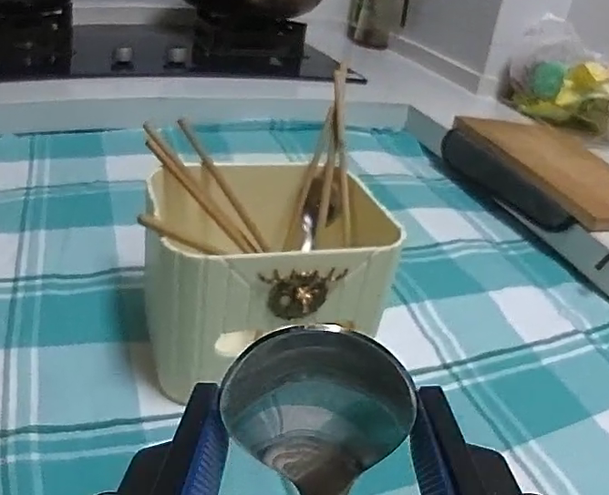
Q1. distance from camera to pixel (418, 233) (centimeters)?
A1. 63 centimeters.

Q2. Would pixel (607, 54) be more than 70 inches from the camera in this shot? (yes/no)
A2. No.

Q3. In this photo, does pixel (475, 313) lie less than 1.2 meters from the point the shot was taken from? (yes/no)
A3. Yes.

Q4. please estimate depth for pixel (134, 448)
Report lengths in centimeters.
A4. 33 centimeters.

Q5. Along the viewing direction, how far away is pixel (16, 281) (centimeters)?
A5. 45 centimeters.

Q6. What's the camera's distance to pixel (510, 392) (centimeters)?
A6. 43 centimeters.

